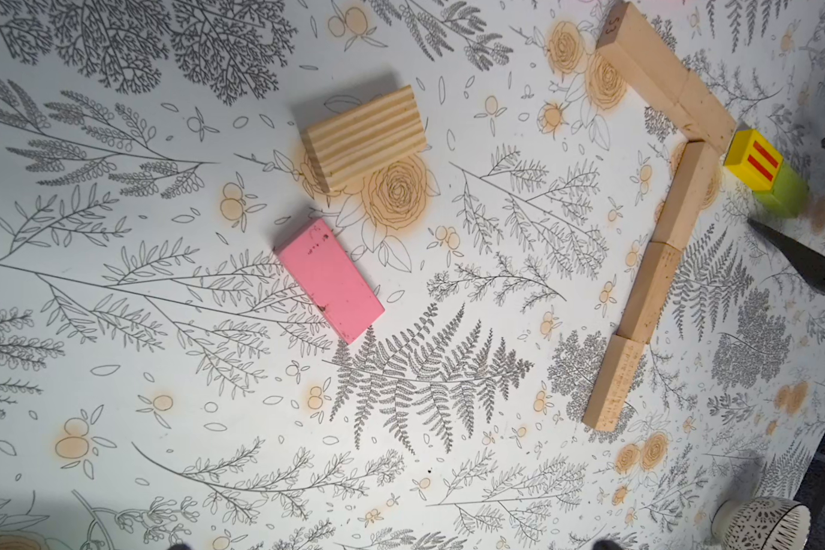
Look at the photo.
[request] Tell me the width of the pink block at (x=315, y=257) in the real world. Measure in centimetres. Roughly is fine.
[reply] It measures about 3 centimetres.
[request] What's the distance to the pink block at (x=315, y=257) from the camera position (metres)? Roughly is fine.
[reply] Estimated at 0.20 metres.
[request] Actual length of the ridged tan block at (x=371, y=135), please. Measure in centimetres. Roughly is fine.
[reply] Around 6 centimetres long.
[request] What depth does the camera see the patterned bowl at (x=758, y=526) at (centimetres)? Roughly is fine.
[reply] Somewhere near 44 centimetres.
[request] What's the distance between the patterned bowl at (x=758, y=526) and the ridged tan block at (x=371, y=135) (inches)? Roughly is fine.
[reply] It's about 22 inches.
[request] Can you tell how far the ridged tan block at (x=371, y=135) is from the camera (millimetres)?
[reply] Its depth is about 201 millimetres.
